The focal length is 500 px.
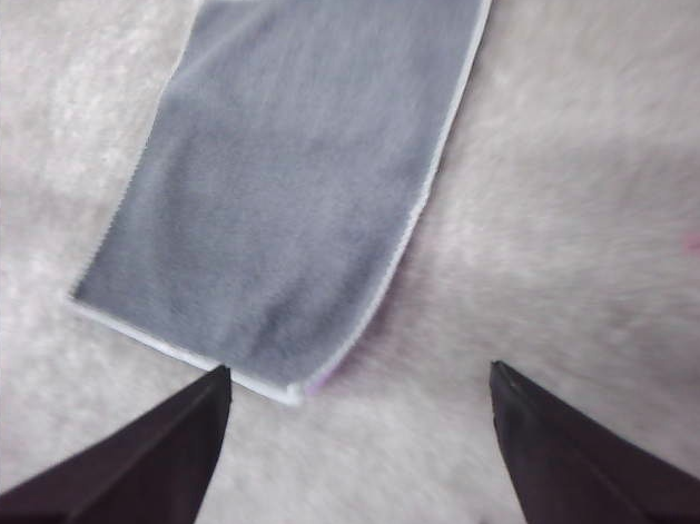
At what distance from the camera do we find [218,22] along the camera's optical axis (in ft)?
1.206

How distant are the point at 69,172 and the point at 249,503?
295 millimetres

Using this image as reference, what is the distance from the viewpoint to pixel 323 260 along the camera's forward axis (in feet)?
0.856

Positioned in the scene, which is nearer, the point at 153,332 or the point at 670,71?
the point at 670,71

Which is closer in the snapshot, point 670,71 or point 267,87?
point 670,71

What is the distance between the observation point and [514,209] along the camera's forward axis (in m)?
0.224

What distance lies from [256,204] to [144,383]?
12.2 centimetres

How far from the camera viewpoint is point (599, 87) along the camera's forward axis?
223 mm

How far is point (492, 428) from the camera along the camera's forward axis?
7.89 inches

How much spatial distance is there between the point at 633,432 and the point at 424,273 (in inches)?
4.04

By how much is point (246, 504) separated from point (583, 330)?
6.76 inches

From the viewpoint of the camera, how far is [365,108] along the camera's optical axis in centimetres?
27.9

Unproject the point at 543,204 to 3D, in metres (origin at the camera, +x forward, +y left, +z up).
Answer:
(0.218, -0.084, 0.025)

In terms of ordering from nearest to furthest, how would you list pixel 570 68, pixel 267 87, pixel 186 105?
1. pixel 570 68
2. pixel 267 87
3. pixel 186 105

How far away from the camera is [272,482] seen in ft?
0.783

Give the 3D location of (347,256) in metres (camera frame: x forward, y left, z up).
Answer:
(0.255, 0.001, 0.003)

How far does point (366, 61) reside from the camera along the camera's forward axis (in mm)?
290

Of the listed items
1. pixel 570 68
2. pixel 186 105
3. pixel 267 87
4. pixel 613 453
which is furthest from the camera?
pixel 186 105

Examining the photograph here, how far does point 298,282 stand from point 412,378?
80 mm

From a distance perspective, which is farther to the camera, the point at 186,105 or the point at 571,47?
the point at 186,105

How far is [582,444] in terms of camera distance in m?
0.084

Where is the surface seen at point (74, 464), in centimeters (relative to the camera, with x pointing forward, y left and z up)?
(8.0, 4.3, -3.2)

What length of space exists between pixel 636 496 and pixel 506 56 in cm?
22.8
